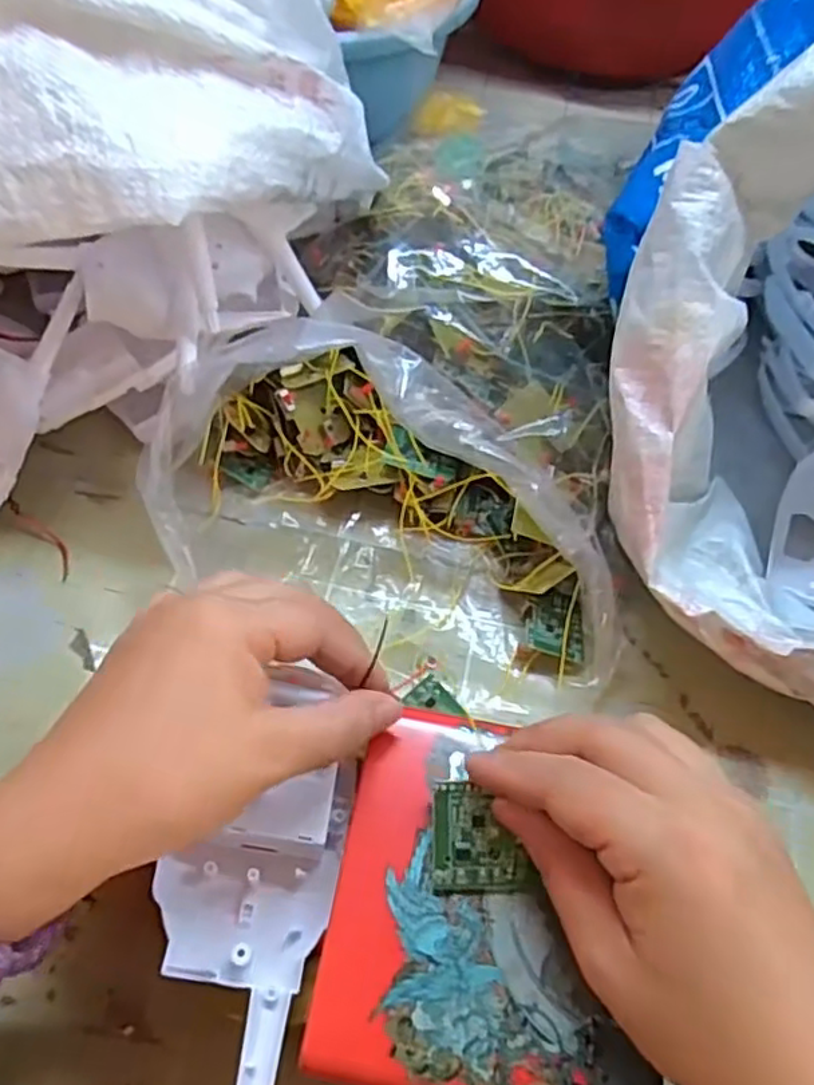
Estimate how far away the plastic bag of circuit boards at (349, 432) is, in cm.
44.4
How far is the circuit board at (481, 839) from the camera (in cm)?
25.2
